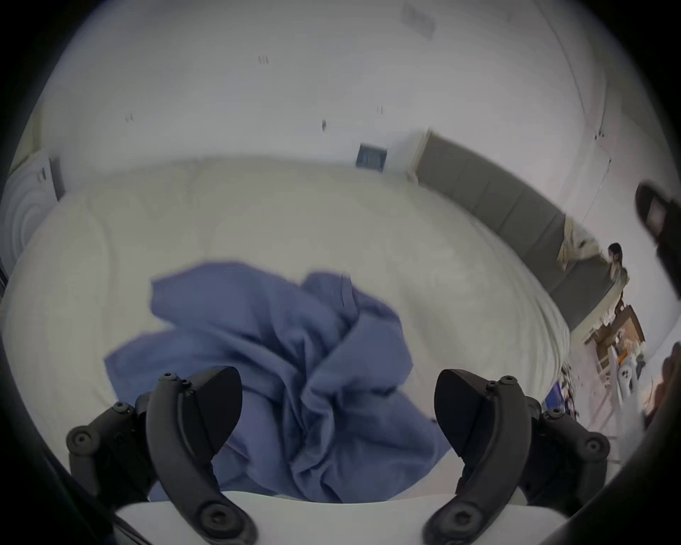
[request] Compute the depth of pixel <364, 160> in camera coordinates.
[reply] 100.6 centimetres
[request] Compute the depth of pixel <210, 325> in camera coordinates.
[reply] 20.6 centimetres
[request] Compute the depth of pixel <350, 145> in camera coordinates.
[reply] 92.1 centimetres
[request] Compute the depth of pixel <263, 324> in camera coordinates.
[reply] 23.2 centimetres
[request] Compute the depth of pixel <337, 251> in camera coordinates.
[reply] 38.8 centimetres
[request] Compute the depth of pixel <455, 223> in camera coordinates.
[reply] 66.8 centimetres
